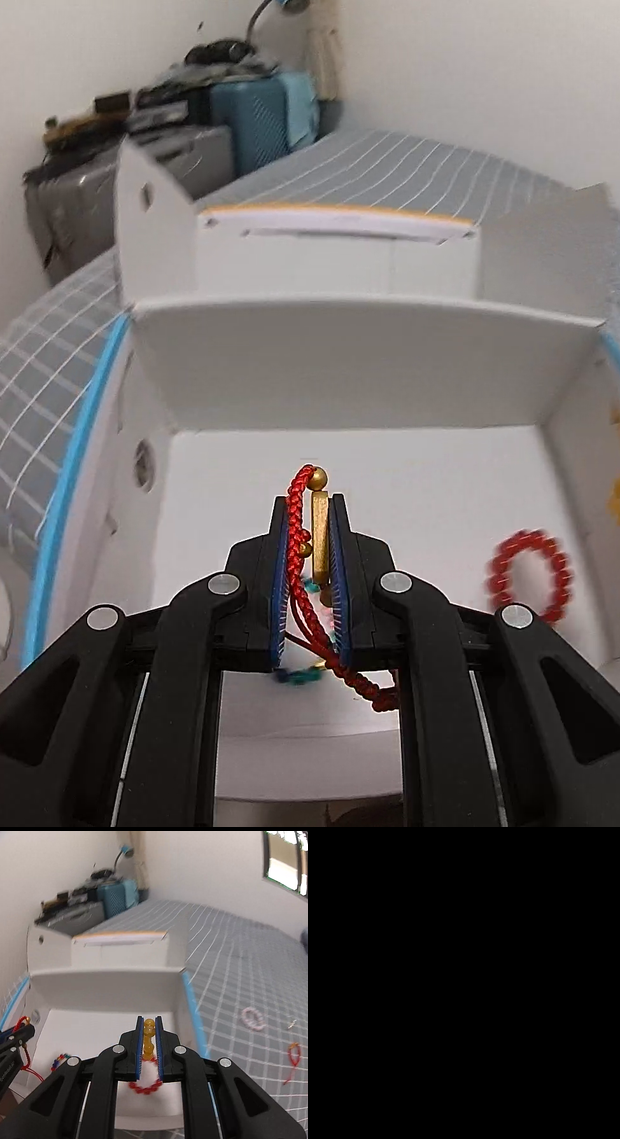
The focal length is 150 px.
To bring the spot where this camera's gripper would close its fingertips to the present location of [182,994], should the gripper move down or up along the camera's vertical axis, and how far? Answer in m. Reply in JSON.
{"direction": "up", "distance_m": 0.021}

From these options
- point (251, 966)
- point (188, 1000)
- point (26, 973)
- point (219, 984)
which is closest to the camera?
point (188, 1000)

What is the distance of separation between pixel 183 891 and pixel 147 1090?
1281 millimetres

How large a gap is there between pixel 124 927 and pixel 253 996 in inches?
28.19

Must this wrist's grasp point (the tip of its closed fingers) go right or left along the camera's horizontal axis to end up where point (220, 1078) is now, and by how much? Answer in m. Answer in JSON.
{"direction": "right", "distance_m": 0.032}

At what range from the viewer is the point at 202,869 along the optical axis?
0.82 meters

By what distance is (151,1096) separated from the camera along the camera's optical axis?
19.2 cm

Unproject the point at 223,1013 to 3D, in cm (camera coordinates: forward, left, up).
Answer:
(32.7, -17.3, -7.0)

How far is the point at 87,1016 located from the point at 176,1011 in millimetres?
204

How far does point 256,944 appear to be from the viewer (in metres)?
0.68

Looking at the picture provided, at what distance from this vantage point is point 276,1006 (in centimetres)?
33.8

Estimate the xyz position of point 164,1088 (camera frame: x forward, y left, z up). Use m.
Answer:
(0.204, -0.019, -0.176)

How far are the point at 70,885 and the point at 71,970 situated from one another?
97.7 centimetres

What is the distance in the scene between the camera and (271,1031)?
10.67 inches

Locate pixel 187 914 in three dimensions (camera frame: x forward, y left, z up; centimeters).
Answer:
(90.8, -23.2, 48.8)

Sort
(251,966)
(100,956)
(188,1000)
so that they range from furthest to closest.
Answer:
1. (251,966)
2. (100,956)
3. (188,1000)

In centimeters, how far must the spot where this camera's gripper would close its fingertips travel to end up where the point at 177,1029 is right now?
18.1

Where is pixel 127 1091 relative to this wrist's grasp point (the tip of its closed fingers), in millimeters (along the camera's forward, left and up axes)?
(67, 43, -145)

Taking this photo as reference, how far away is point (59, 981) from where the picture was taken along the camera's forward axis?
254 mm

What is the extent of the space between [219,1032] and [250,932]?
82.4 cm

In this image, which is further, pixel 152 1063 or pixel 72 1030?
pixel 72 1030

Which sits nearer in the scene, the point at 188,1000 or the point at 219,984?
the point at 188,1000

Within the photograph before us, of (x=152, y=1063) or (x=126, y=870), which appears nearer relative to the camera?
(x=152, y=1063)

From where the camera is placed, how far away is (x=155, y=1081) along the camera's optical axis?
0.21m

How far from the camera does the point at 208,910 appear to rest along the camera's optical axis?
0.95 metres

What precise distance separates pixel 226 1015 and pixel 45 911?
40.70 inches

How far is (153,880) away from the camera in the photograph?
105.5 centimetres
